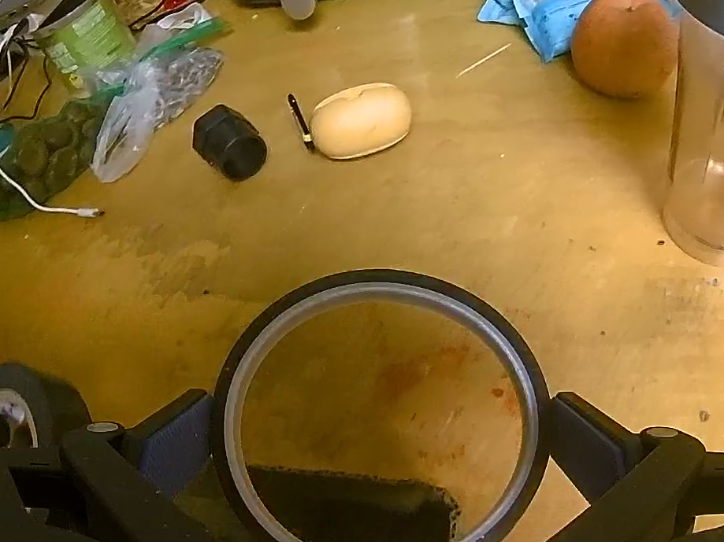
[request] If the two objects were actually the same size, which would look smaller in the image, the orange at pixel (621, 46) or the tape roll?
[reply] the orange
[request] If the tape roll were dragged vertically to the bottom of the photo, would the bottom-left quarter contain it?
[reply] yes
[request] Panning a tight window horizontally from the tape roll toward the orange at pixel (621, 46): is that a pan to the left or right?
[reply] right
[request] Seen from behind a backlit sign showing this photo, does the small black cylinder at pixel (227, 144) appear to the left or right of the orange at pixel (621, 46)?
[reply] right
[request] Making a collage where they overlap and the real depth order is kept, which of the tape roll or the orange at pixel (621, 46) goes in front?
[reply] the tape roll
